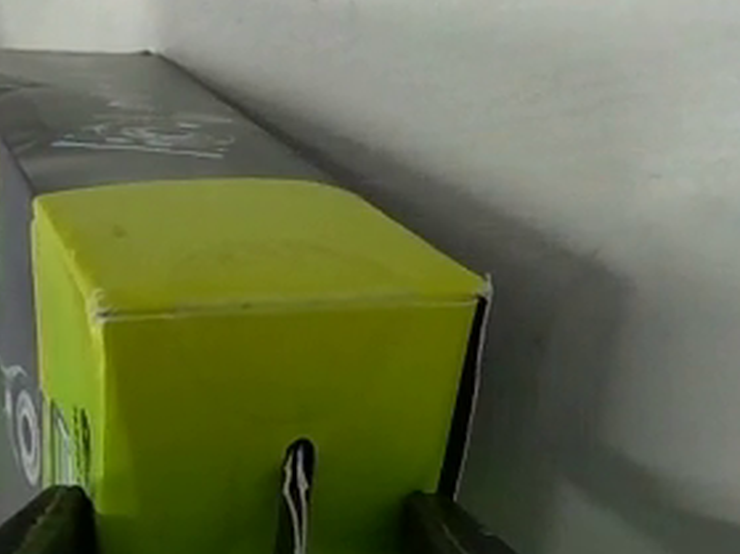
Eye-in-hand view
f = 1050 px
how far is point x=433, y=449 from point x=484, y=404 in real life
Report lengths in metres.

0.040 m.

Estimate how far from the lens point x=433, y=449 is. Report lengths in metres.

0.140 m.

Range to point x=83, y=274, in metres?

0.126 m.

